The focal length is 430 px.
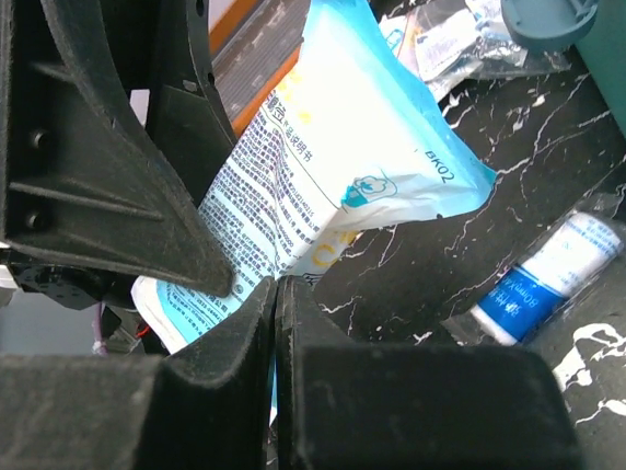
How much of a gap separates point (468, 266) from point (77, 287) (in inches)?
12.18

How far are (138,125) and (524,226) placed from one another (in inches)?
9.38

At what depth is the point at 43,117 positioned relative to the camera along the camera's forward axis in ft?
0.444

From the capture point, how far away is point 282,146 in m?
0.130

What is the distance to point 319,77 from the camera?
0.126 meters

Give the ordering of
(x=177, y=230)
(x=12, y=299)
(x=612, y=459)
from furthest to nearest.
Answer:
(x=12, y=299) > (x=612, y=459) > (x=177, y=230)

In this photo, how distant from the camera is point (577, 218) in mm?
236

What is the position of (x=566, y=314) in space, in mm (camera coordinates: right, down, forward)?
(144, 45, 246)

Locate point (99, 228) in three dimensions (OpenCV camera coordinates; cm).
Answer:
(-7.7, -0.2, 15.2)

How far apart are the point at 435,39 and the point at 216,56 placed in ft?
1.062

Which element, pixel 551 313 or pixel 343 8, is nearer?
pixel 343 8

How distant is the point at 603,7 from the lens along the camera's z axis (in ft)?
0.637

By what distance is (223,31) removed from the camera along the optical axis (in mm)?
550

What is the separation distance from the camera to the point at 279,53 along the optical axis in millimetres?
481

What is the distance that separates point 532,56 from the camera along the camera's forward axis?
0.295m

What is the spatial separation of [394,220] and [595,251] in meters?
0.156

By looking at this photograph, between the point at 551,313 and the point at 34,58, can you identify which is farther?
the point at 551,313

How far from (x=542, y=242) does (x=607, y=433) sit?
10.6cm

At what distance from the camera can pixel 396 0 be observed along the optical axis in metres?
0.416

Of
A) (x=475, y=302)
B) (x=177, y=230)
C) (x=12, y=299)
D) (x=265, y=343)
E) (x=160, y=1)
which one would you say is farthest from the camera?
(x=12, y=299)

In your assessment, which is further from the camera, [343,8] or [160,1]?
[160,1]

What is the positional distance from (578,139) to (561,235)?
0.267 ft

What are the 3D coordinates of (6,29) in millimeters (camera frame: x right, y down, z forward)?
(-88, -59, 119)
